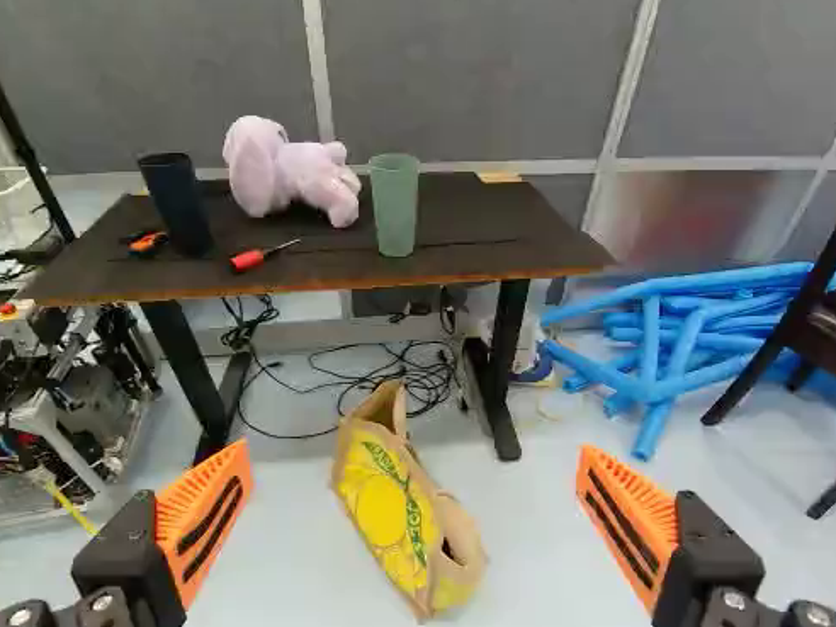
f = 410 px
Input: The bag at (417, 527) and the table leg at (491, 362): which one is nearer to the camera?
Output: The bag.
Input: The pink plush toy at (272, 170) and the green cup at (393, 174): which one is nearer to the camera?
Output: The green cup.
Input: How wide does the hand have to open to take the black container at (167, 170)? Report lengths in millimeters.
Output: 77mm.
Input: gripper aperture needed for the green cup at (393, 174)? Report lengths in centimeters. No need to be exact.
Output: 8cm.
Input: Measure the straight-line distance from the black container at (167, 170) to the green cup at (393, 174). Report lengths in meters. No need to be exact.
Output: 0.38m.
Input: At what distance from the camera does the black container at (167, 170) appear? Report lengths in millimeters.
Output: 676mm.
